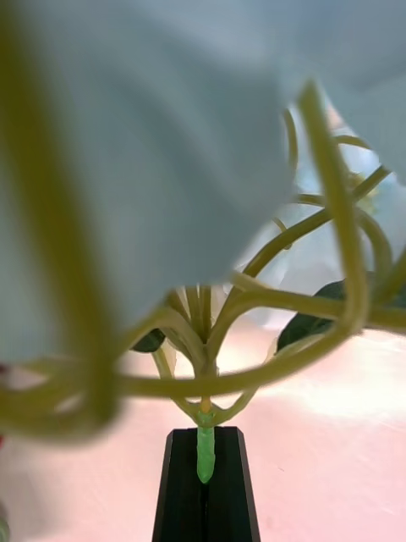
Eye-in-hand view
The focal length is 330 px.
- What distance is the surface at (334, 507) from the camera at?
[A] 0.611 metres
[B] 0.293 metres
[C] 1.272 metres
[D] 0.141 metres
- [D] 0.141 metres
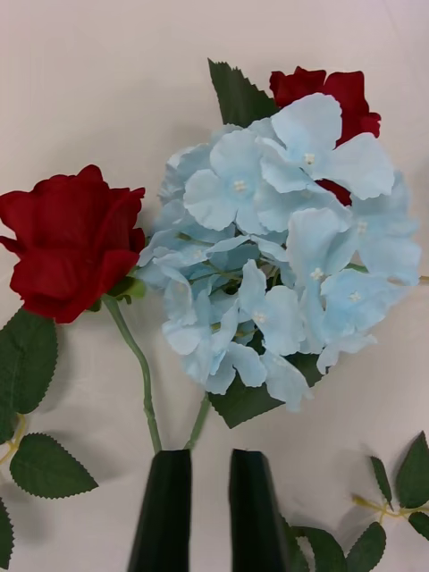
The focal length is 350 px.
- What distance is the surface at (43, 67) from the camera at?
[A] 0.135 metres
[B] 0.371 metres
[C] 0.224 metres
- [C] 0.224 metres
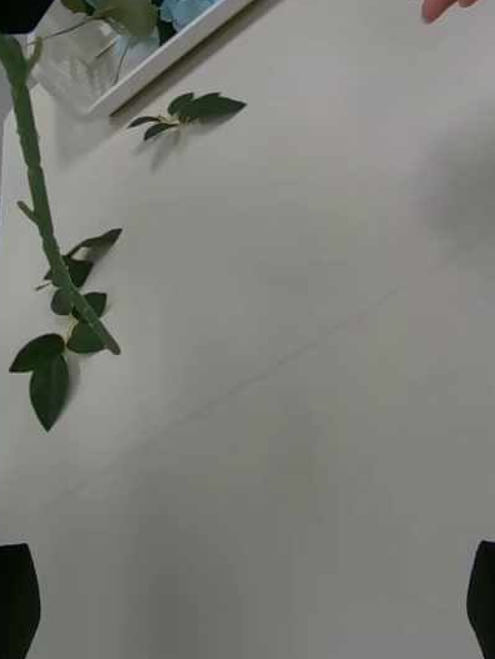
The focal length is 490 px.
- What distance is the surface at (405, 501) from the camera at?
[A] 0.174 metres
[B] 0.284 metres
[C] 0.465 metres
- [B] 0.284 metres
